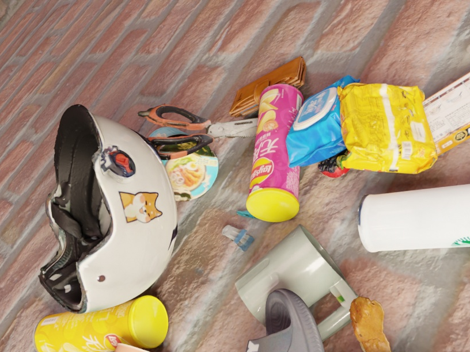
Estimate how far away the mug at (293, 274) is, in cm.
60.9
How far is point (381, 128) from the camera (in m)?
0.61
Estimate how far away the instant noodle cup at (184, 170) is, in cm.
88.0
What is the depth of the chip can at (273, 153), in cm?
76.5
